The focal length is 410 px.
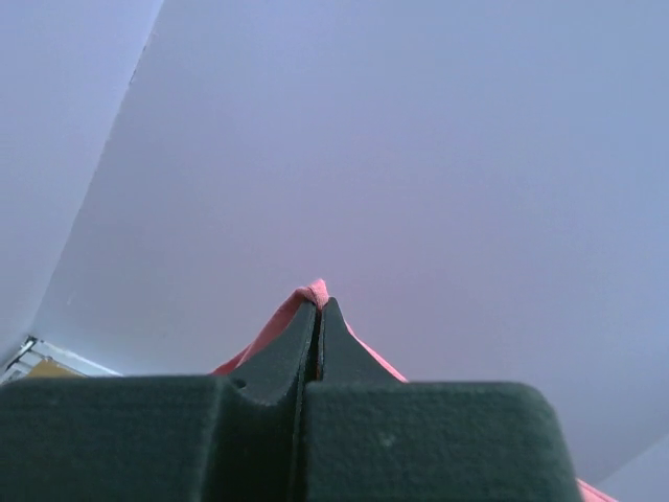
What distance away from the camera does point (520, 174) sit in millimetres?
623

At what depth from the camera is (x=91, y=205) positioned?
65.6 centimetres

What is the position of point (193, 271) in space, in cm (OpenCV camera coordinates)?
(-24.7, 2.5, 70.2)

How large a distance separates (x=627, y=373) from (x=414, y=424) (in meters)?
0.948

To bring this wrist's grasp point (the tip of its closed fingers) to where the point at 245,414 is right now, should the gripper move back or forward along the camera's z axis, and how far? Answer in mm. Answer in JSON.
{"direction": "back", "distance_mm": 106}

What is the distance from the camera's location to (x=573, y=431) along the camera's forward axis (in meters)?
0.839

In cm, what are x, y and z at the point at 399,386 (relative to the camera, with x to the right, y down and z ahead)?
(0.5, 1.1, 3.4)

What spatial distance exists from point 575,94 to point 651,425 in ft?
2.289

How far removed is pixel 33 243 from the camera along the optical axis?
1.894 ft

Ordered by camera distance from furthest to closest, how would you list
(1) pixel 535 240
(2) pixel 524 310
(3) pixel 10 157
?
(2) pixel 524 310, (1) pixel 535 240, (3) pixel 10 157

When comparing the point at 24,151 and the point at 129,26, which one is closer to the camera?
the point at 24,151

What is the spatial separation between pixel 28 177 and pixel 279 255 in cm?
35.2

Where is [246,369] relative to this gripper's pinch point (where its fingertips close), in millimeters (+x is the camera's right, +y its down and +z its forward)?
(-13, 7, -67)

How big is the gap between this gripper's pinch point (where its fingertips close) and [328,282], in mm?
558

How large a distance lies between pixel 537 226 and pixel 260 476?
27.25 inches

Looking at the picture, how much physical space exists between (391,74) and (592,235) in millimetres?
413

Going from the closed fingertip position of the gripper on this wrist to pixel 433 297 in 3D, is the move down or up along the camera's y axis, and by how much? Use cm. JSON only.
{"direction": "down", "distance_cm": 5.4}

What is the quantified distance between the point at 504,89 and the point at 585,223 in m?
0.257

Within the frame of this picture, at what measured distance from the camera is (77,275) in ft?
2.318

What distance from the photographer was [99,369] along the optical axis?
2.548 feet

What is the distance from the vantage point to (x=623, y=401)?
0.803 metres

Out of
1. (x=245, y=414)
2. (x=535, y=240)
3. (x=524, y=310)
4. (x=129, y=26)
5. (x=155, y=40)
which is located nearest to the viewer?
(x=245, y=414)

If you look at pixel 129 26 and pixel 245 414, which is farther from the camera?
pixel 129 26

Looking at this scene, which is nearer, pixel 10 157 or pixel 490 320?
pixel 10 157

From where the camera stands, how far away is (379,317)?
732 mm

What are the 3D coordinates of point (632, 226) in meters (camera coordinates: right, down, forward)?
(0.476, -0.049, 0.651)

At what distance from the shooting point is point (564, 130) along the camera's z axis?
596 mm
